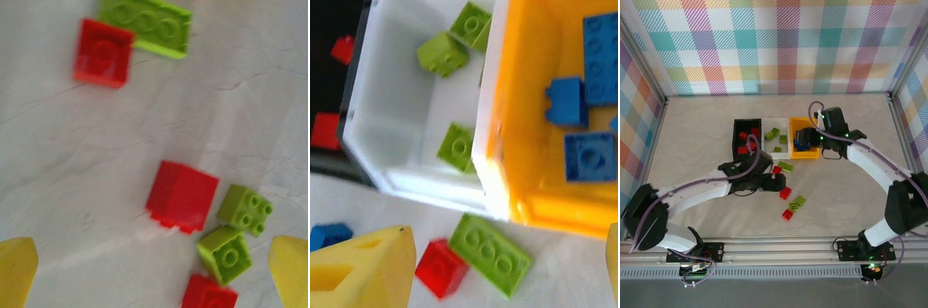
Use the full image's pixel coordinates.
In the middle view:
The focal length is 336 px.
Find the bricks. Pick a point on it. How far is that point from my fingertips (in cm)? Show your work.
Where the fingertips would meet: pixel (509, 242), depth ≈ 9.3 cm
Bricks: pixel (608, 67), depth ≈ 22.4 cm
Forward = object depth - fingertip depth = 22.4 - 9.3 = 13.1 cm
Right of the fingertips ≈ 6.8 cm
Down from the fingertips ≈ -6.7 cm
Straight-line distance = √(forward² + right² + down²) = √(13.1² + 6.8² + (-6.7)²) = 16.2 cm
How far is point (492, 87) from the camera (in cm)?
19.5
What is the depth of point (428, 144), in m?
0.304
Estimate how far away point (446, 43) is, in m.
0.276
